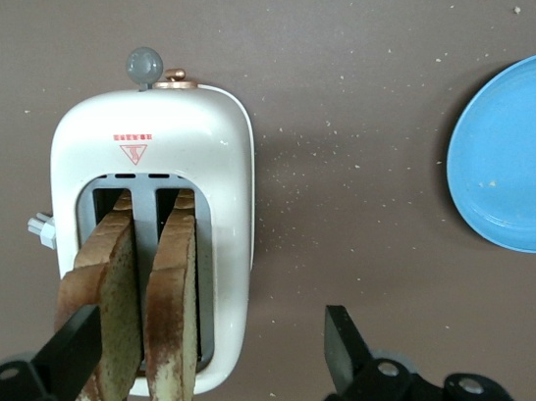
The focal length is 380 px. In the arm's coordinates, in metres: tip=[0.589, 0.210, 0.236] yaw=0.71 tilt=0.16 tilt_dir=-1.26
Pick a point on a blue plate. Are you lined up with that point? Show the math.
Blue plate: pixel (497, 168)
Where the gripper would land: (230, 235)
Error right in the image ≈ 0.256 m
Error up in the image ≈ 0.007 m
Image right, in the arm's axes = (cos(yaw), sin(yaw)) = (cos(0.71), sin(0.71)) = (0.758, 0.652)
Image up, in the arm's axes = (-sin(yaw), cos(yaw)) = (-0.652, 0.758)
Move = error right × image right + error up × image up = 0.256 × (0.758, 0.652) + 0.007 × (-0.652, 0.758) = (0.189, 0.172) m
Goal = tip + move = (0.589, 0.210) + (0.189, 0.172) = (0.778, 0.382) m
Length of the move = √(0.189² + 0.172²) = 0.256 m
Lined up (within 0.02 m)? 0.256 ≥ 0.02, so no
